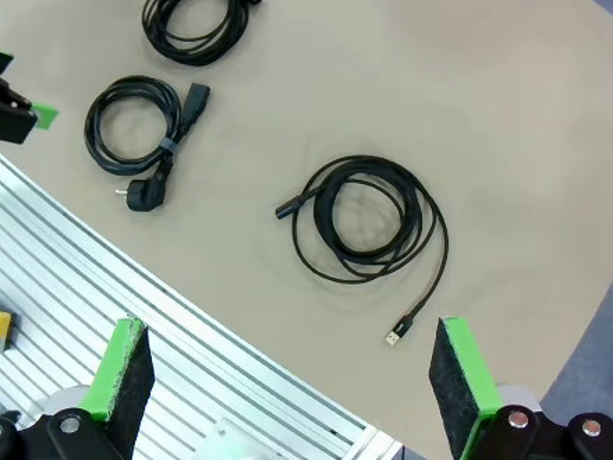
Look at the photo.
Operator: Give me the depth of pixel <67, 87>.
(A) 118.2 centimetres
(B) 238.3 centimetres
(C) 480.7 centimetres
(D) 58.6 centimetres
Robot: D
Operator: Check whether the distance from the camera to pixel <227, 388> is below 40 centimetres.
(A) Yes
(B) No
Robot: B
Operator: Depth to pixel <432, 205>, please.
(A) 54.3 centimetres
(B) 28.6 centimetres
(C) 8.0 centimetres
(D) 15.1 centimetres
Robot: A
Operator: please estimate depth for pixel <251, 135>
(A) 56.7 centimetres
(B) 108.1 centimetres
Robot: A
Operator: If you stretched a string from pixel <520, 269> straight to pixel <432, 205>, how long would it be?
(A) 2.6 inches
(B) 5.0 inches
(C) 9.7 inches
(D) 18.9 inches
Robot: B
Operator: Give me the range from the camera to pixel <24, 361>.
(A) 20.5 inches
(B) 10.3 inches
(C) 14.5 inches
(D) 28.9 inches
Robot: D
